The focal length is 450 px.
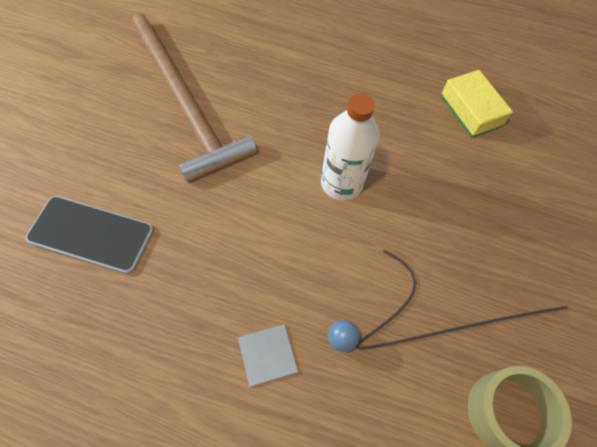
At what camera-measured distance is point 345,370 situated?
21.16 inches

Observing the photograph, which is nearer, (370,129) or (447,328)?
(370,129)

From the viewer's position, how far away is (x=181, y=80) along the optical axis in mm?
697

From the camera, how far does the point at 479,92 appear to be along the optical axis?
0.69m

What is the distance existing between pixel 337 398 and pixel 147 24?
2.129 ft

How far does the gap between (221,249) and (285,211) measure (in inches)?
4.05

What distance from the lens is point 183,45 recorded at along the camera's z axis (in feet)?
2.49

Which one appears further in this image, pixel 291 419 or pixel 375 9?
pixel 375 9

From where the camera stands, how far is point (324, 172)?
0.61 metres

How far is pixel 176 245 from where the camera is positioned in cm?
59.9

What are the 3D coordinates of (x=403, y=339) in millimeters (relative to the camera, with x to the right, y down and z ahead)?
(129, 143, 554)

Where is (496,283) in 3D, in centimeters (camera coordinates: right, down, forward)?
(26.3, 8.0, 59.4)

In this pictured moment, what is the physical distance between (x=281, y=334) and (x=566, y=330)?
0.36 metres

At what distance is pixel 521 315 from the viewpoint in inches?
22.54

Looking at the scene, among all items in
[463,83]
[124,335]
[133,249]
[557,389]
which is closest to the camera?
[557,389]

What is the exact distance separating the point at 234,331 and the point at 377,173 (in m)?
0.31

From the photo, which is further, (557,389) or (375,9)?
(375,9)

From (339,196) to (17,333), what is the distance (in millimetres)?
441

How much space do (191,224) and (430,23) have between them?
56.3cm

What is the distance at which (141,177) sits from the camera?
64.2 cm

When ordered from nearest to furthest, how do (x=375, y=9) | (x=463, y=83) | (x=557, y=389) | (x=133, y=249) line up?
1. (x=557, y=389)
2. (x=133, y=249)
3. (x=463, y=83)
4. (x=375, y=9)

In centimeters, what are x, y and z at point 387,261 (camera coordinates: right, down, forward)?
(12.0, 5.1, 60.2)

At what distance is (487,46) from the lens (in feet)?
2.59
